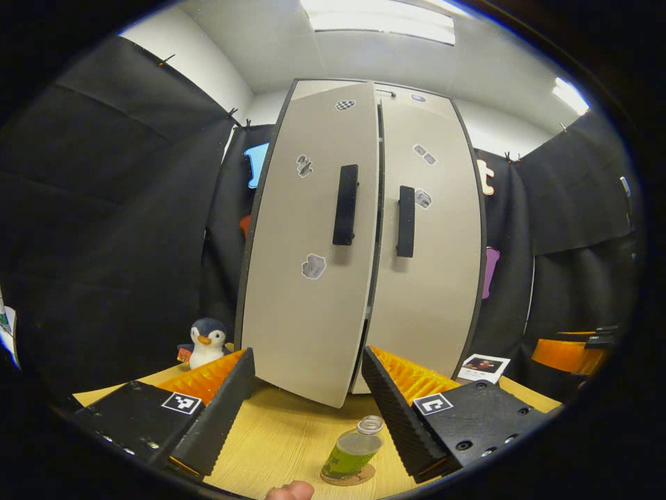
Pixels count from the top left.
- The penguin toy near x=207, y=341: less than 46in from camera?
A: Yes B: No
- A
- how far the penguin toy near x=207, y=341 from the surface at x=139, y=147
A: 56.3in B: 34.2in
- B
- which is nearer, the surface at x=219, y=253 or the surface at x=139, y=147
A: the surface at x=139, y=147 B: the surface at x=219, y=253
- A
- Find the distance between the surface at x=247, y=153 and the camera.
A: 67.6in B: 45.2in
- B
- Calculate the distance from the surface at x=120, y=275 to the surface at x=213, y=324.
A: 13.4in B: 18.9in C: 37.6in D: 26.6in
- B
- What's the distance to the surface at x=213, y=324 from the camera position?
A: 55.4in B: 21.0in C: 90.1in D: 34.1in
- B
